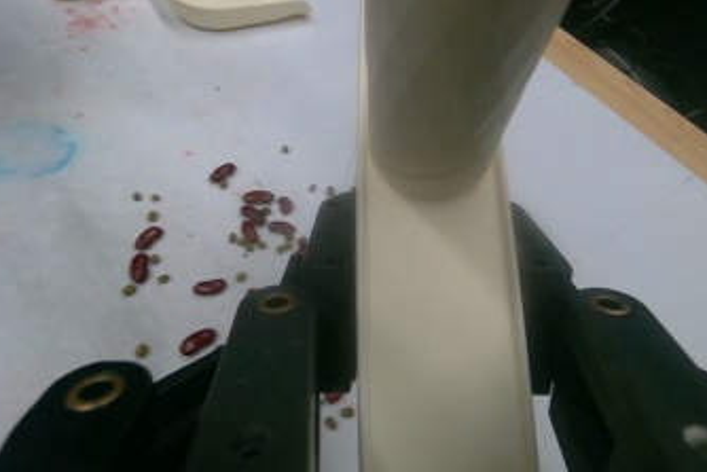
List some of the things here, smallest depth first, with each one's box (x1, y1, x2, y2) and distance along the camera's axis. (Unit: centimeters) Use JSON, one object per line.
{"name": "red kidney bean", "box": [180, 328, 216, 356], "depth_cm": 20.5}
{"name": "red kidney bean", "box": [193, 279, 226, 296], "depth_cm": 22.1}
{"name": "red kidney bean", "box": [129, 254, 150, 284], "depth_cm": 22.3}
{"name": "red kidney bean", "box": [135, 226, 163, 250], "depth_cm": 23.4}
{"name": "red kidney bean", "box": [241, 220, 260, 243], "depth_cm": 24.3}
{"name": "red kidney bean", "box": [239, 205, 267, 226], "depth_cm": 25.1}
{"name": "red kidney bean", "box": [210, 163, 237, 184], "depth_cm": 26.4}

